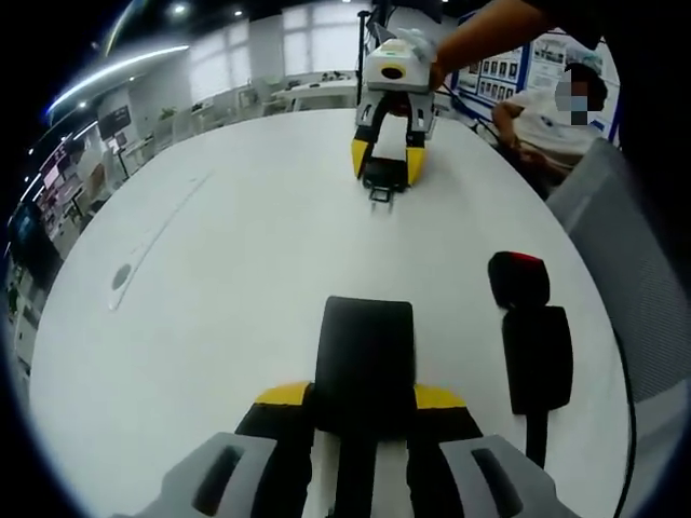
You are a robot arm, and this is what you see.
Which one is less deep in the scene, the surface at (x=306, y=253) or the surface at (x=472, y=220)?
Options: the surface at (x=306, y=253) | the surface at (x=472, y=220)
the surface at (x=306, y=253)
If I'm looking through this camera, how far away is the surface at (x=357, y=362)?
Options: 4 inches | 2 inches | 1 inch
4 inches
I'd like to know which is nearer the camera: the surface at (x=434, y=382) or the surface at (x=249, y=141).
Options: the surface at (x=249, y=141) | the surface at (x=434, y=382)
the surface at (x=434, y=382)
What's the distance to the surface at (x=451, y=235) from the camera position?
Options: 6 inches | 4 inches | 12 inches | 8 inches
8 inches
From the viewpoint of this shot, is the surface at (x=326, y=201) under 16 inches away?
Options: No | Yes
Yes
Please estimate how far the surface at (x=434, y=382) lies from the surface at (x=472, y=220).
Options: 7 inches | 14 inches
7 inches
